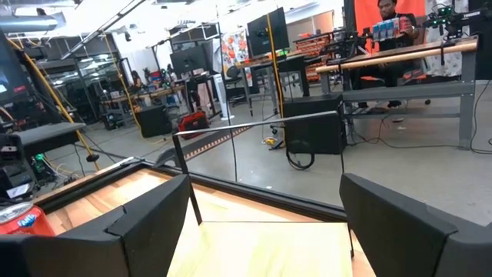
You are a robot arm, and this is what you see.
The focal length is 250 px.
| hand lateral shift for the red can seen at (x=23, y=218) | 0.31 m left |
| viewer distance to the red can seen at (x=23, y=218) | 0.34 m |
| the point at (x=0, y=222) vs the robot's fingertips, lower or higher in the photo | lower |
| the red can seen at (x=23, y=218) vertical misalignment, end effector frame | 0.16 m down |
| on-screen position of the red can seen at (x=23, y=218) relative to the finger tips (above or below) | below |
